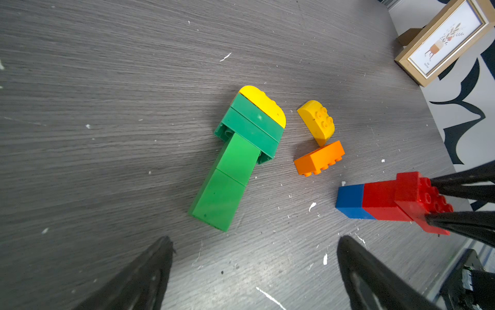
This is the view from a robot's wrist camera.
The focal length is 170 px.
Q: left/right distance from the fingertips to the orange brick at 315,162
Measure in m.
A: right 0.074 meters
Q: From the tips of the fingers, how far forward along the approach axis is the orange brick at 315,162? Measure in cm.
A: 11.2 centimeters
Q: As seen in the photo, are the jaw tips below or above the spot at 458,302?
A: above
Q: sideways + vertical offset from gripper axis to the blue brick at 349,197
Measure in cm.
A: right 13.0 centimeters, then down 7.0 centimeters
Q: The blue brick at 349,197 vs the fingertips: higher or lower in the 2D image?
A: higher
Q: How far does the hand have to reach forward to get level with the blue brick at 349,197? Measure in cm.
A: 11.6 centimeters
